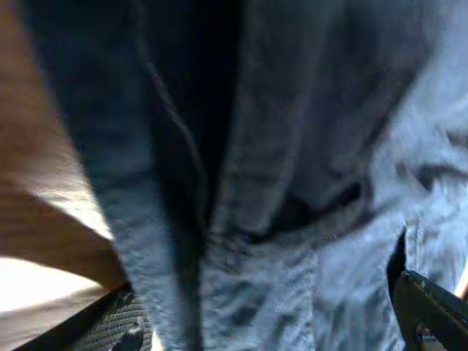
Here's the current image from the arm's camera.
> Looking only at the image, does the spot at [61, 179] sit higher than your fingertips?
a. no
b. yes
b.
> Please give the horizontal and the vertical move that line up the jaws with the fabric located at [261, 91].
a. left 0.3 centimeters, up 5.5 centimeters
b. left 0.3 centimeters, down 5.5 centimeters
a.
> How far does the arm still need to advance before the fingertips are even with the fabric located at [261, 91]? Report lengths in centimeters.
1.9 centimeters
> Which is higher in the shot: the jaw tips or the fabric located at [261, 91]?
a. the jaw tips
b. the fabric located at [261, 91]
b.
